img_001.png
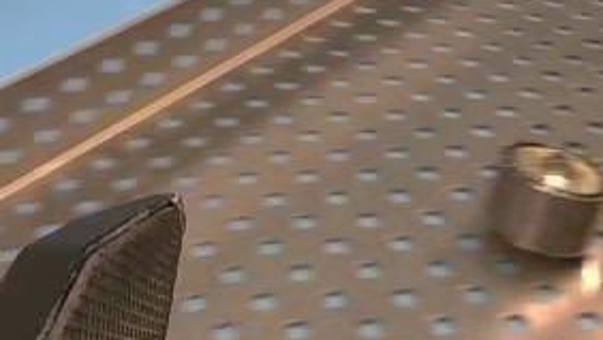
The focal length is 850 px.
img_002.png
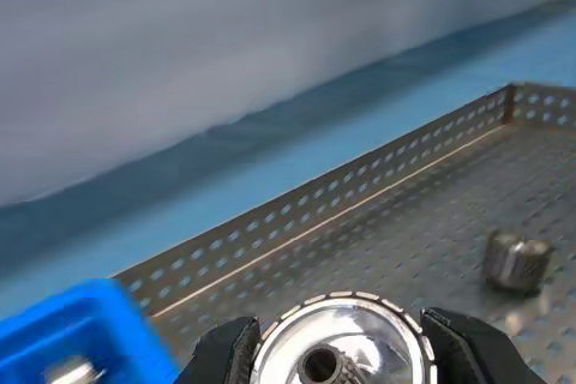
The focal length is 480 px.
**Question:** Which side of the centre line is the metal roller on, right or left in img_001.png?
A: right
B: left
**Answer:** A

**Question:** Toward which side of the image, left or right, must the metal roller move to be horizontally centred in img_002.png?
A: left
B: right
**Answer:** A

